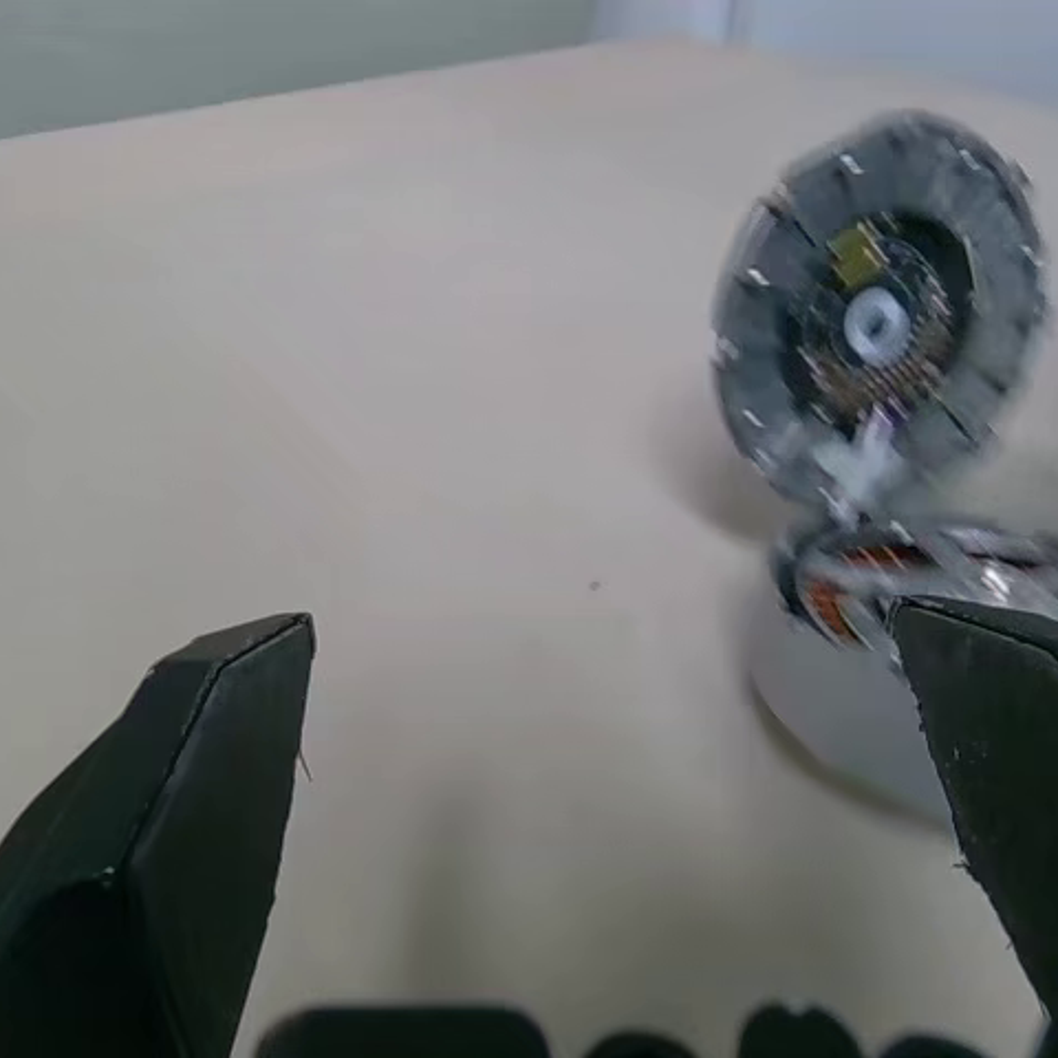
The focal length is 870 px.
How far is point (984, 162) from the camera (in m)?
0.178
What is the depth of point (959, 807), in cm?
9.0
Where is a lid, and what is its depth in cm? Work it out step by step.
Pixel: (876, 325)
Edges: (785, 494), (966, 131)
Size in the image = sqrt((966 - 785)**2 + (494 - 131)**2) = 406 px
Real size ~ 8.5 cm
Depth = focal length * real size / size in the image = 870 * 8.5 / 406 = 18.2 cm
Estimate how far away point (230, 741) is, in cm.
7.6
